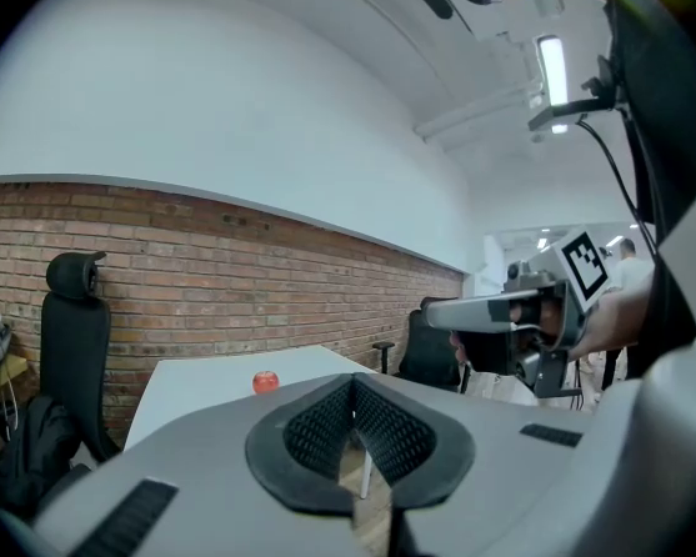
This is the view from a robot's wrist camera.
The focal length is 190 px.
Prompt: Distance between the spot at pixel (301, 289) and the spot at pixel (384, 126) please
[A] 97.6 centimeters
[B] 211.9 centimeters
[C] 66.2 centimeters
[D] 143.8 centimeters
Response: D

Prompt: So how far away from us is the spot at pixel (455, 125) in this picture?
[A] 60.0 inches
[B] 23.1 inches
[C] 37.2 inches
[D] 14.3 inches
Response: A

